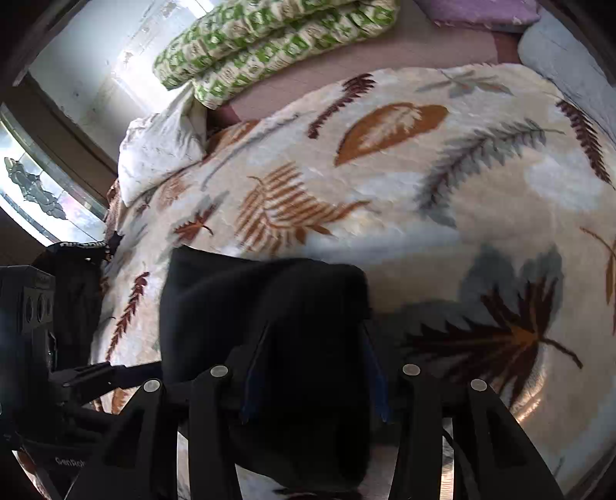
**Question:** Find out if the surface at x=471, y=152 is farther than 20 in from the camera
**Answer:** No.

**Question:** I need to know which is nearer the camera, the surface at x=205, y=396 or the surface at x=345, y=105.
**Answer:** The surface at x=205, y=396.

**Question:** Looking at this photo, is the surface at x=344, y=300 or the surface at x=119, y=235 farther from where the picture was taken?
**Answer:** The surface at x=119, y=235.

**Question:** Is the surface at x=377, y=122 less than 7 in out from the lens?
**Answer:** No.

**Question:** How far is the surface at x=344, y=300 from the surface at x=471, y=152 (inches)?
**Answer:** About 8 in.

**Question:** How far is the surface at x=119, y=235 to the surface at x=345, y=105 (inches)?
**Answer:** About 29 in.

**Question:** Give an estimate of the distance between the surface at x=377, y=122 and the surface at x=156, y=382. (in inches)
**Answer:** About 13 in.

